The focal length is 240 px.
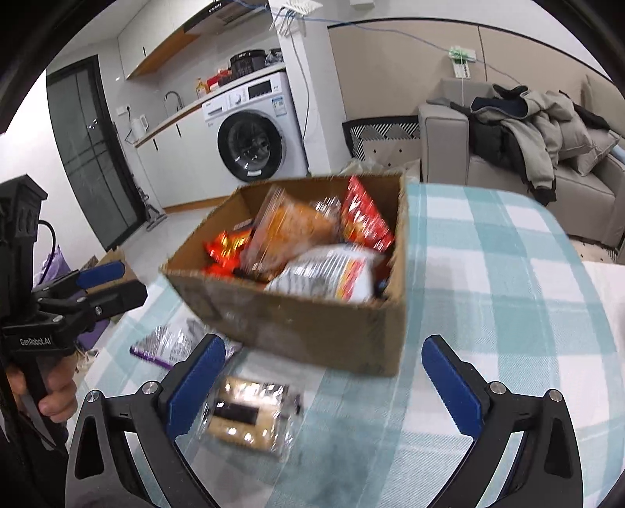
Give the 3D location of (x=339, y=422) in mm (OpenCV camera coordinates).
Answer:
(14, 137, 184)

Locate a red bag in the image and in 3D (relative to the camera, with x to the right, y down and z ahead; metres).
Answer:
(365,219), at (0.043, -0.052, 0.240)

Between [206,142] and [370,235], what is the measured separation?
206.3 centimetres

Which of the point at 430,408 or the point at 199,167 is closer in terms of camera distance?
the point at 430,408

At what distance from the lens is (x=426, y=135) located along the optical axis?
3.134ft

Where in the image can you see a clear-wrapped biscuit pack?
[246, 418]

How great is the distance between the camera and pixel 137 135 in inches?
71.49

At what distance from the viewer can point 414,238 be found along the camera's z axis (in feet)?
1.18

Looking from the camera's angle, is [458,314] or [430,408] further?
[458,314]

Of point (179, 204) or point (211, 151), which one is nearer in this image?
point (211, 151)

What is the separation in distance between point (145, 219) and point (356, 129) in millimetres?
2656

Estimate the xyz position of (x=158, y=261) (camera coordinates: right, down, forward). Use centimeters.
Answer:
(-140.5, -7.0, 169.2)

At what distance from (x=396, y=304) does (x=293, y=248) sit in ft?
0.34

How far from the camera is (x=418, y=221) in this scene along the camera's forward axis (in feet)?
1.29

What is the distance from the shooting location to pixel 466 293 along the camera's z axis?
0.26 metres

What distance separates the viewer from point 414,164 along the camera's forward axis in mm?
1741

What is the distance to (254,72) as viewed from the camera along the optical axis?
115.7 cm

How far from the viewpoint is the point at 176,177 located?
208.7 centimetres

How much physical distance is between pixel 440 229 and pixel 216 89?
1.89 metres

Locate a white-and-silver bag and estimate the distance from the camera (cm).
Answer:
(332, 274), 17.3 cm
